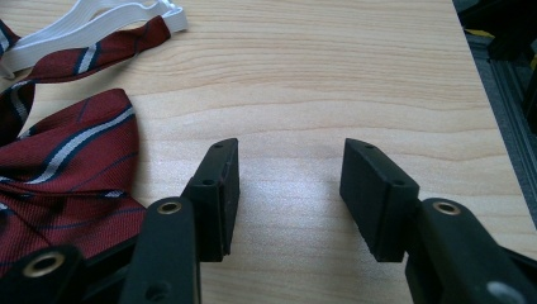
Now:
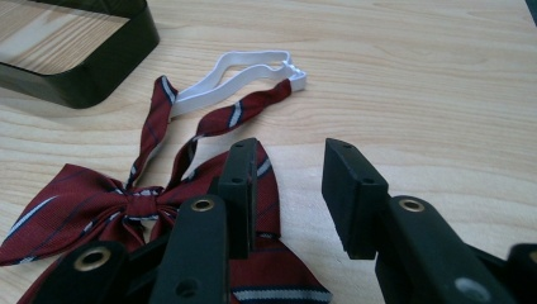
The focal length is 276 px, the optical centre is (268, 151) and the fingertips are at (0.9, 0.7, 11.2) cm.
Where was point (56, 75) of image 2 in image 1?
out of view
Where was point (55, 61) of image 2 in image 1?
out of view
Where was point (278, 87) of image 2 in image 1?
[148, 26]
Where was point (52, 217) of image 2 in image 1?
out of view
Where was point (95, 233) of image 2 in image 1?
out of view
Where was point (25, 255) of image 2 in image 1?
out of view
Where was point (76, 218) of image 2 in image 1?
out of view
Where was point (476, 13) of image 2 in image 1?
out of view
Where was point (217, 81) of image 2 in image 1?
[75, 25]
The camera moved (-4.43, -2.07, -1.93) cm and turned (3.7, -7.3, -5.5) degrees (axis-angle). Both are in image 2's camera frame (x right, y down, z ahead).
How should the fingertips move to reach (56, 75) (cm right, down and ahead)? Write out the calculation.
In image 1: out of view, so can't triangulate
Depth ≈ 16.5 cm
Right of the camera = (x − centre x) × depth / focal length = (56 − 268) × 16.5 / 276 = -12.7 cm
Down from the camera = (y − centre y) × depth / focal length = (75 − 151) × 16.5 / 276 = -4.5 cm
From the fingertips = (right, down, depth) − fingertips = (-12.7, -4.5, 16.5) − (0.9, 0.7, 11.2) = (-13.6, -5.2, 5.3) cm
Between the fingers? no
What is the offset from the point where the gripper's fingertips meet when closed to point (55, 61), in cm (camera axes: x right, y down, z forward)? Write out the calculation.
In image 1: out of view, so can't triangulate
Depth ≈ 20.9 cm
Right of the camera ≈ -16.3 cm
Down from the camera ≈ -6.9 cm
From the fingertips = (right, down, depth) − fingertips = (-16.3, -6.9, 20.9) − (0.9, 0.7, 11.2) = (-17.2, -7.6, 9.7) cm
Between the fingers? no
